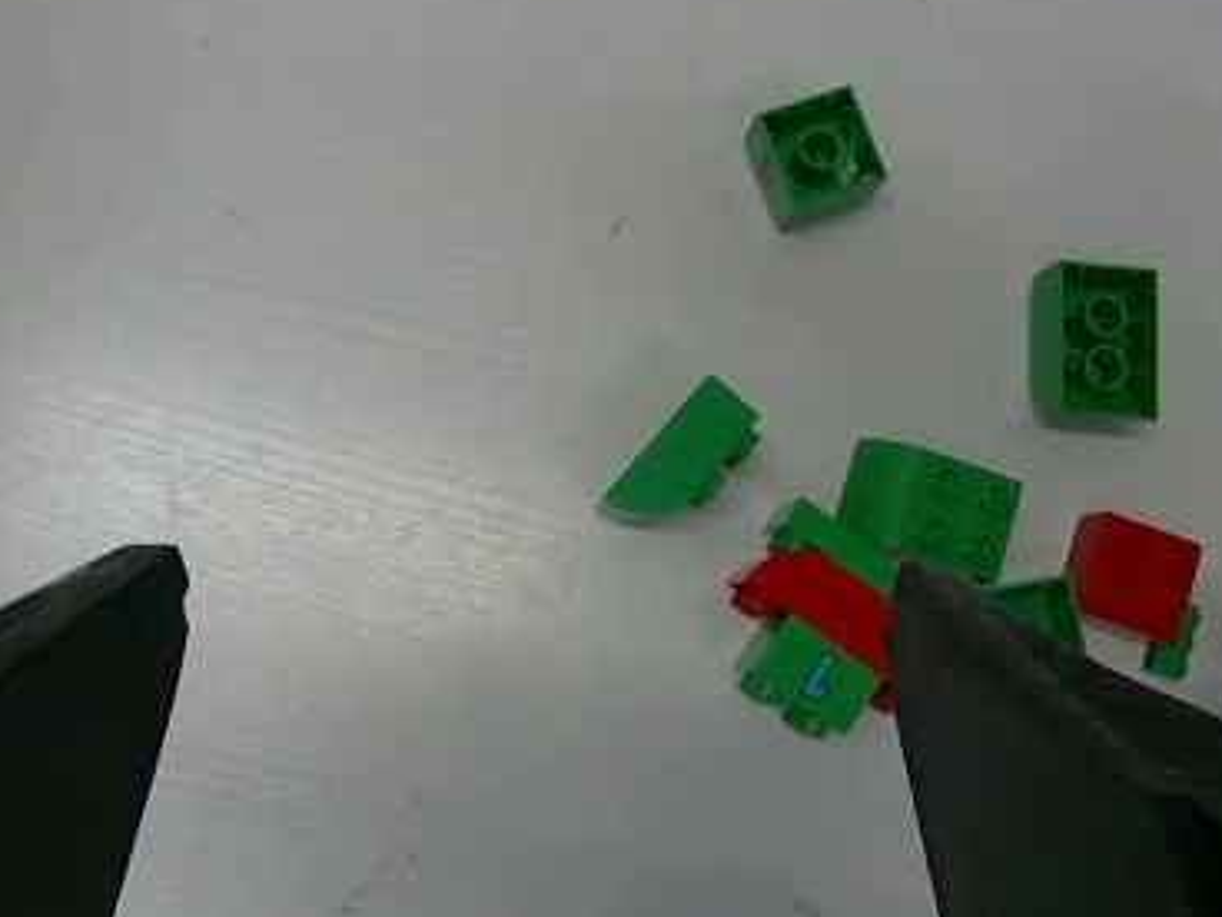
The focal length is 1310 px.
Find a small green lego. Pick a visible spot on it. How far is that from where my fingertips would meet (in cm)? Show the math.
Where the fingertips would meet: at (527, 587), depth ≈ 14.9 cm
Small green lego: at (682, 470), depth ≈ 36.3 cm
Ahead = object depth - fingertip depth = 36.3 - 14.9 = 21.4 cm
Right of the fingertips ≈ 3.4 cm
Down from the fingertips ≈ -0.9 cm
Total distance = √(ahead² + right² + down²) = √(21.4² + 3.4² + (-0.9)²) = 21.7 cm
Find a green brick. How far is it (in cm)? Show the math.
Location: (791, 669)
Opposite edges: (751, 640), (858, 718)
Size in pixels = √((858 - 751)² + (718 - 640)²) = 132 px
Real size ≈ 3.6 cm
Depth = focal length · real size / size in pixels = 1310 · 3.6 / 132 = 35.7 cm
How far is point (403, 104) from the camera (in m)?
0.404
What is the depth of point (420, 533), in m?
0.386
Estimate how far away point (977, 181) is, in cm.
41.6
